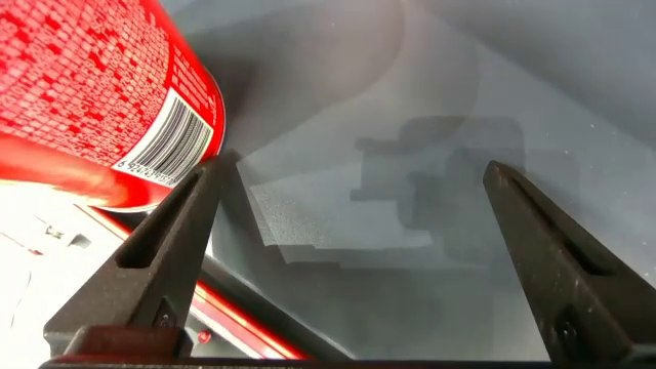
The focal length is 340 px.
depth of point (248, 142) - 132 mm
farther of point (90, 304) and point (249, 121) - point (249, 121)
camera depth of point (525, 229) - 96 mm
